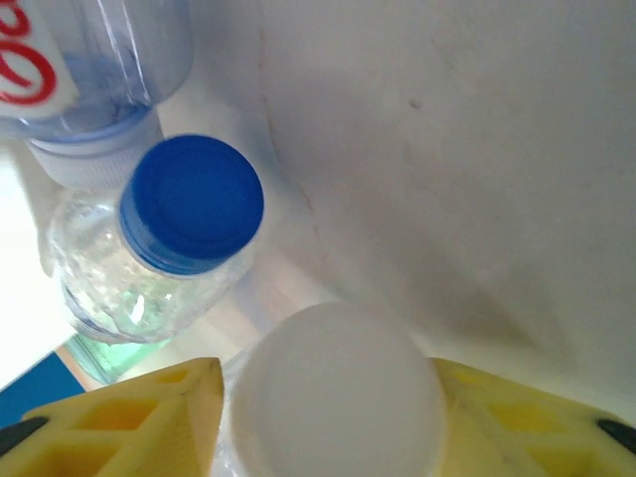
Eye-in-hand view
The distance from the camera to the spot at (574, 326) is 0.062 m.
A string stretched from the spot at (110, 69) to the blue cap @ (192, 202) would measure 0.029 m.
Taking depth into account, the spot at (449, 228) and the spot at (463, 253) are 0.006 m apart.
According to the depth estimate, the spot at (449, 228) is 0.069 m from the camera.
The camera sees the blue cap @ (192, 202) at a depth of 0.083 m.
